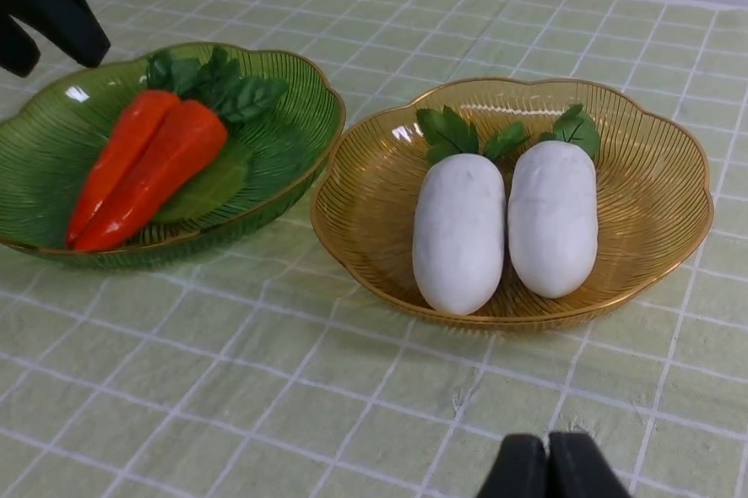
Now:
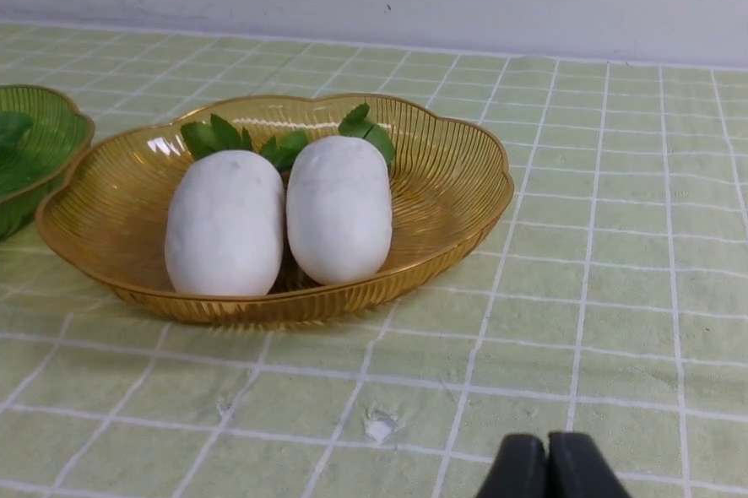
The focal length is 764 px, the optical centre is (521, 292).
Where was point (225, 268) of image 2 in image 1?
[462, 284]
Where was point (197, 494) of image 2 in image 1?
[441, 482]
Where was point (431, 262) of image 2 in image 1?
[634, 294]
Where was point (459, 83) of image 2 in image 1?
[664, 44]
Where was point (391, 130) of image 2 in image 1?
[598, 122]
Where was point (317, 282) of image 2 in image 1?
[531, 292]
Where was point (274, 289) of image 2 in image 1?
[497, 293]
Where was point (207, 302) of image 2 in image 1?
[447, 314]
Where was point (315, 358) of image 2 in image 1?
[528, 364]
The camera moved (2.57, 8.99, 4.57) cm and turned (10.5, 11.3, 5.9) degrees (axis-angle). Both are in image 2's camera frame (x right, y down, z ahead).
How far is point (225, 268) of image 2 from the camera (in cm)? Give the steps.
Match in image 1: (462, 284)
Lens distortion: small
With the camera's turn undone = (462, 284) rotated by (-10.5, -11.3, -5.9) degrees = (311, 442)
Parallax in y = 442 - 268 = 174 px
Pixels from centre = 442 - 292 = 150 px
Depth = (focal length * move down - pixels from centre * move ahead) / parallax = (764 * 8.99 - 150 * 4.57) / 174 = (6868.36 - 685.5) / 174 = 6182.86 / 174 = 35.5 cm
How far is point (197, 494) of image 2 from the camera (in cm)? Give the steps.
Match in image 1: (441, 482)
Lens distortion: small
With the camera's turn undone = (441, 482) rotated by (-10.5, -11.3, -5.9) degrees = (302, 668)
Parallax in y = 668 - 494 = 174 px
Pixels from centre = 668 - 292 = 376 px
Depth = (focal length * move down - pixels from centre * move ahead) / parallax = (764 * 8.99 - 376 * 4.57) / 174 = (6868.36 - 1718.32) / 174 = 5150.04 / 174 = 29.6 cm
